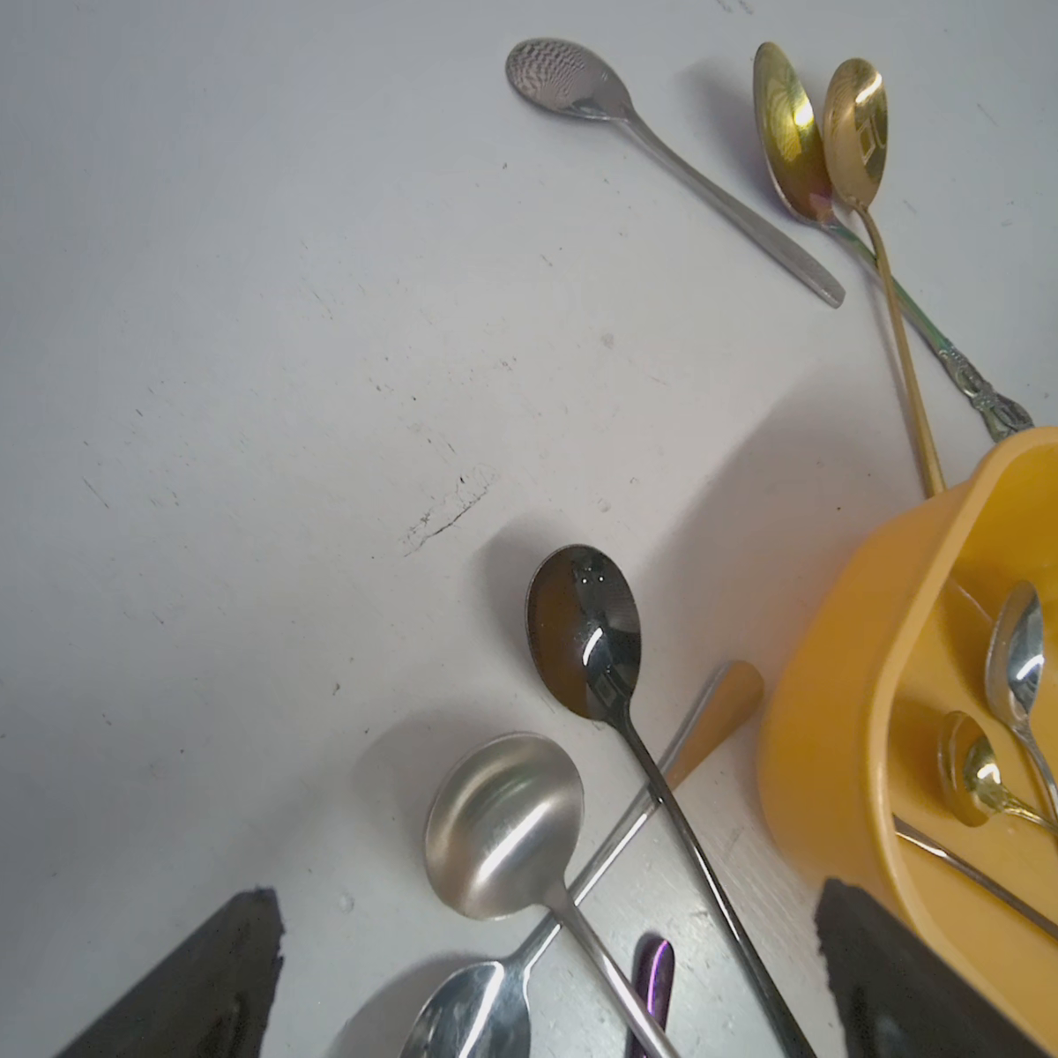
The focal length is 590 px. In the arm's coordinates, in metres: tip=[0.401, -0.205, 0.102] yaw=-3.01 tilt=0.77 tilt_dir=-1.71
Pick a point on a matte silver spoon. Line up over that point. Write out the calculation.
Matte silver spoon: at (501, 824)
Going straight down, the gripper lands at: (454, 838)
Error right in the picture ≈ 0.012 m
Error up in the picture ≈ 0.002 m
Picture right, in the arm's axes = (cos(yaw), sin(yaw)) = (cos(-3.01), sin(-3.01)) = (-0.991, -0.131)
Picture up, in the arm's axes = (-sin(yaw), cos(yaw)) = (0.131, -0.991)
Move = error right × picture right + error up × picture up = 0.012 × (-0.991, -0.131) + 0.002 × (0.131, -0.991) = (-0.012, -0.004) m
New position = tip + move = (0.401, -0.205) + (-0.012, -0.004) = (0.389, -0.209) m
Length of the move = √((-0.012)² + (-0.004)²) = 0.013 m
Lined up before the move (within 0.02 m)? 0.013 < 0.02, so yes
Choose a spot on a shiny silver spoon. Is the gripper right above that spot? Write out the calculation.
Shiny silver spoon: at (473, 1008)
Going straight down, the gripper lands at: (454, 838)
Error right in the picture ≈ 0.008 m
Error up in the picture ≈ -0.043 m
Picture right, in the arm's axes = (cos(yaw), sin(yaw)) = (cos(-3.01), sin(-3.01)) = (-0.991, -0.131)
Picture up, in the arm's axes = (-sin(yaw), cos(yaw)) = (0.131, -0.991)
Move = error right × picture right + error up × picture up = 0.008 × (-0.991, -0.131) + (-0.043) × (0.131, -0.991) = (-0.014, 0.042) m
New position = tip + move = (0.401, -0.205) + (-0.014, 0.042) = (0.387, -0.163) m
Length of the move = √((-0.014)² + 0.042²) = 0.044 m
Lined up (within 0.02 m)? 0.044 ≥ 0.02, so no
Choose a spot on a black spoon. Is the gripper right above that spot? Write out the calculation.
Black spoon: at (585, 632)
Going straight down, the gripper lands at: (454, 838)
Error right in the picture ≈ 0.038 m
Error up in the picture ≈ 0.053 m
Picture right, in the arm's axes = (cos(yaw), sin(yaw)) = (cos(-3.01), sin(-3.01)) = (-0.991, -0.131)
Picture up, in the arm's axes = (-sin(yaw), cos(yaw)) = (0.131, -0.991)
Move = error right × picture right + error up × picture up = 0.038 × (-0.991, -0.131) + 0.053 × (0.131, -0.991) = (-0.031, -0.058) m
New position = tip + move = (0.401, -0.205) + (-0.031, -0.058) = (0.370, -0.263) m
Length of the move = √((-0.031)² + (-0.058)²) = 0.066 m
Lined up (within 0.02 m)? 0.066 ≥ 0.02, so no
